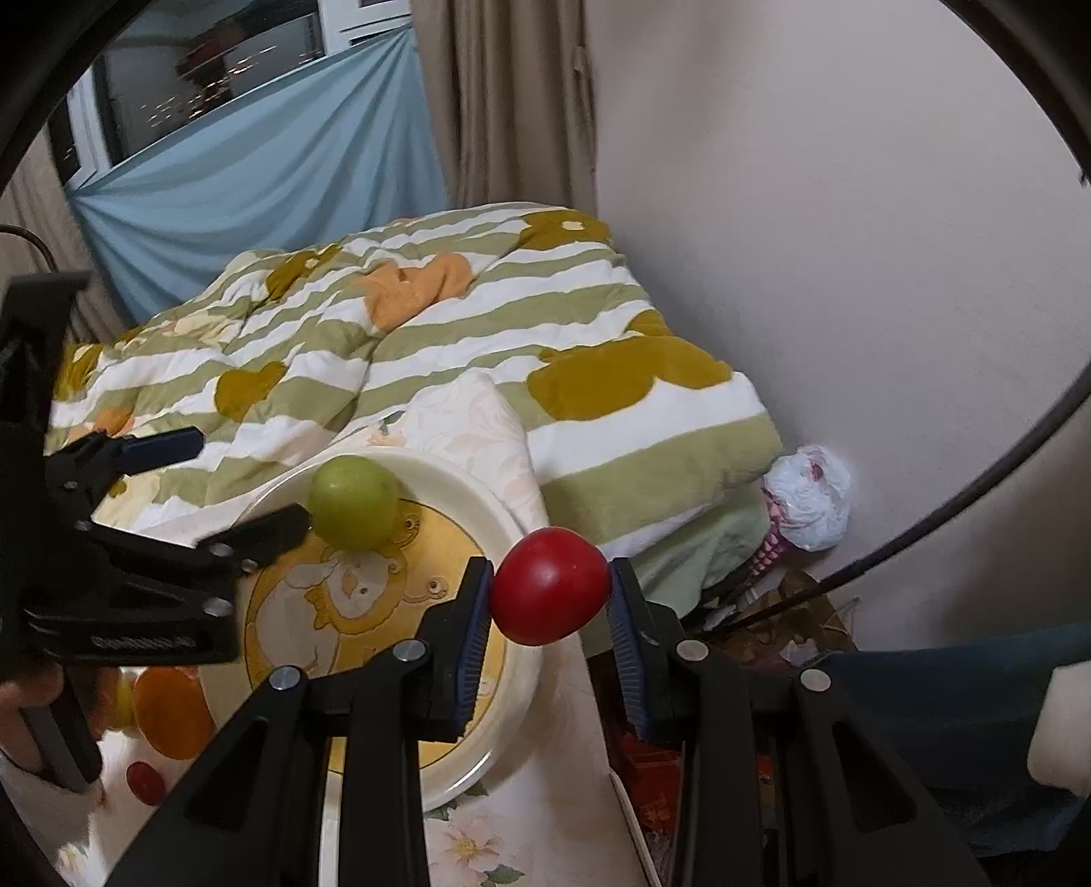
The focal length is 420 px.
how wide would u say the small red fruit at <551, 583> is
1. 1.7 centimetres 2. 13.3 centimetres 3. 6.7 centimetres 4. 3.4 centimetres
4
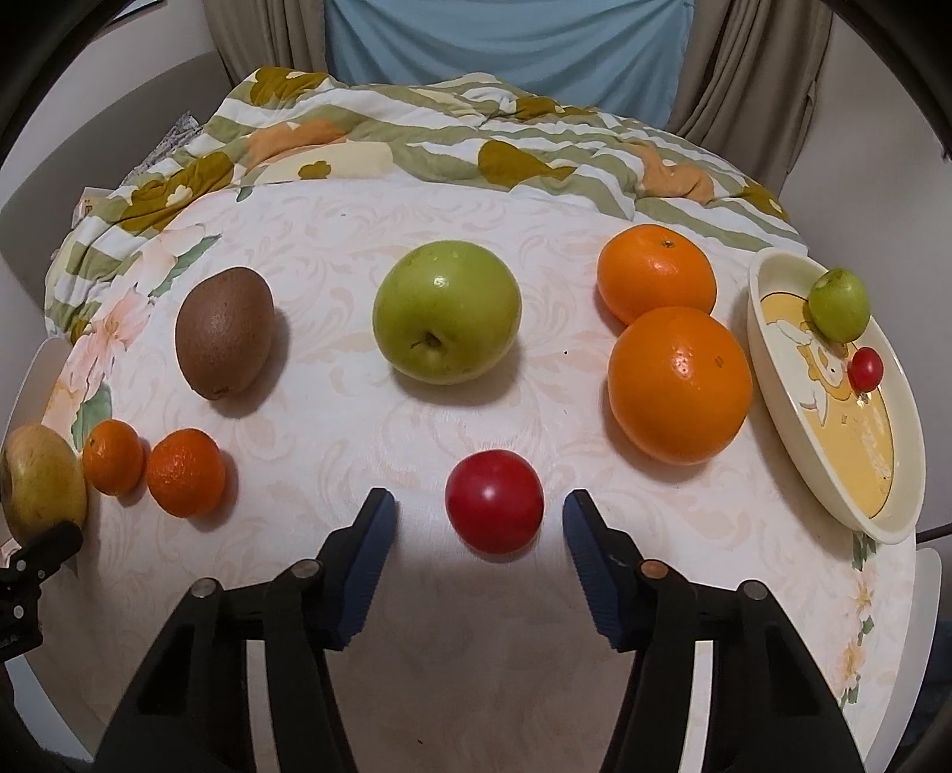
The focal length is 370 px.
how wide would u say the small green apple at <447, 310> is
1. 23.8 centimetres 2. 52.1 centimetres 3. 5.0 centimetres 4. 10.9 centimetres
3
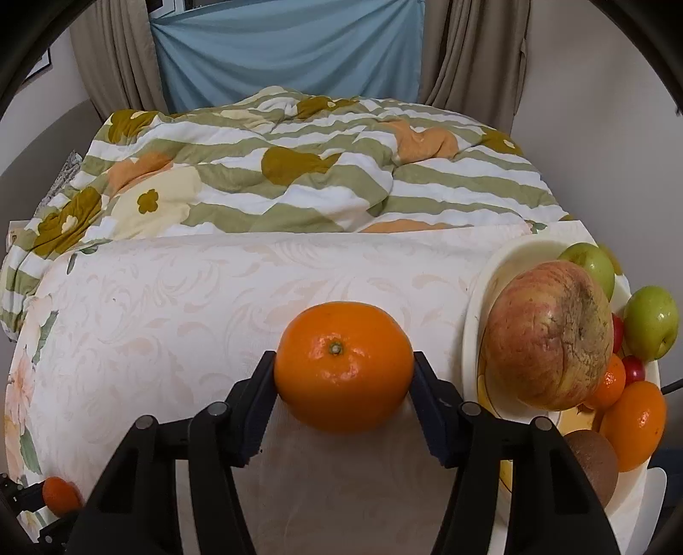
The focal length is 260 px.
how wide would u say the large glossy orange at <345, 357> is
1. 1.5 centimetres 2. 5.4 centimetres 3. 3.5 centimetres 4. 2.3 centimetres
2
